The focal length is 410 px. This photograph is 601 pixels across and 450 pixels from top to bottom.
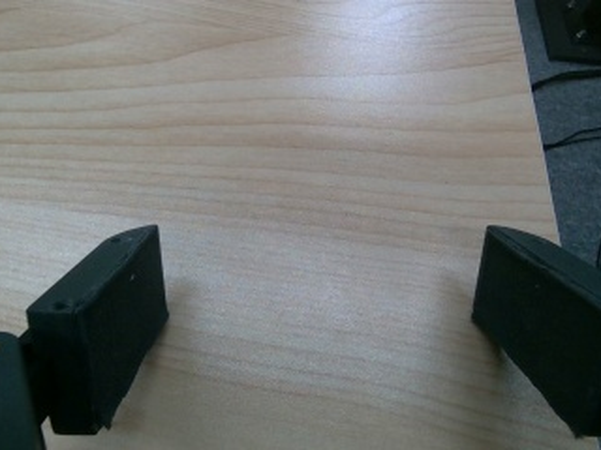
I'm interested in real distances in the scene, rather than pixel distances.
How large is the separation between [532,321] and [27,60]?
0.575ft

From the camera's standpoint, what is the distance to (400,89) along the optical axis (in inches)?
5.57

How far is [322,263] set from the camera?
0.361 feet

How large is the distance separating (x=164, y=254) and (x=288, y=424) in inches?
2.13

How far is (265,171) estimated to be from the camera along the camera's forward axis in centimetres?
12.4

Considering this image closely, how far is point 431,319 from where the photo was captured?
10.4 cm

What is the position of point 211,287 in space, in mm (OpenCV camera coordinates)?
(-23, 16, 106)

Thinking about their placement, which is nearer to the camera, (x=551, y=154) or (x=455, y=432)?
(x=455, y=432)

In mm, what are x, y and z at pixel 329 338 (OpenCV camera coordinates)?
(7, 28, 101)

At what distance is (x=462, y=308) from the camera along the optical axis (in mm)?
105

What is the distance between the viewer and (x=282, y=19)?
0.518 feet

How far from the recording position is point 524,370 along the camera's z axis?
0.252 ft

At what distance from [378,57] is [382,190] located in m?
0.058

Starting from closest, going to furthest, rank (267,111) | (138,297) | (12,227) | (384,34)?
(138,297), (12,227), (267,111), (384,34)

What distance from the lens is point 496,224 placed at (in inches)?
4.62

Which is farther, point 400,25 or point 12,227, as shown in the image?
point 400,25

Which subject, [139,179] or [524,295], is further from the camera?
[139,179]

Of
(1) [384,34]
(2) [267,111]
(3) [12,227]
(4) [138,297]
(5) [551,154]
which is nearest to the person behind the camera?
(4) [138,297]

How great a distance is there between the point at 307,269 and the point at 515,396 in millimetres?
57

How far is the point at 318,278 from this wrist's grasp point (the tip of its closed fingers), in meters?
0.009

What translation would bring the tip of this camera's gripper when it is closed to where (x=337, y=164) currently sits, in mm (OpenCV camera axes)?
(6, -25, 13)

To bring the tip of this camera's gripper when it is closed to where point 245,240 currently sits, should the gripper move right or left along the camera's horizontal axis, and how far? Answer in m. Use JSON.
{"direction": "left", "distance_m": 0.020}

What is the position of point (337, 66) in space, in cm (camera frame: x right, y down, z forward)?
(1.3, -5.7, 14.6)

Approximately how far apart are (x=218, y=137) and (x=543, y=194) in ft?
0.327

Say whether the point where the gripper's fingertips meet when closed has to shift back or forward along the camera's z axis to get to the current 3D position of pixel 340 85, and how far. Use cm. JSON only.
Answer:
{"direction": "forward", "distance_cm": 2.9}

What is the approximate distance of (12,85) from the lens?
13.8cm
